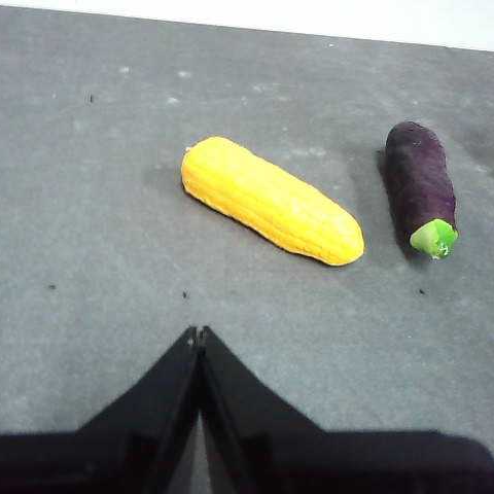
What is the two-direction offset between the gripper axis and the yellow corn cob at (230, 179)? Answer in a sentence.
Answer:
Shift 2.1 cm to the right and 0.8 cm up.
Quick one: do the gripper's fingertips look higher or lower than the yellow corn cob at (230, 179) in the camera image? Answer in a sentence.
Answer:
The gripper's fingertips are lower in the camera image.
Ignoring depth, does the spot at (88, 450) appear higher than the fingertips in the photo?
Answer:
No.
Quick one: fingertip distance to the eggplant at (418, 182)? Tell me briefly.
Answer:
26.2 cm in a straight line.
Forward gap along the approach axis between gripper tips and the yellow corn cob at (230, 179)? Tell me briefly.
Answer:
18.2 cm from the fingertips.
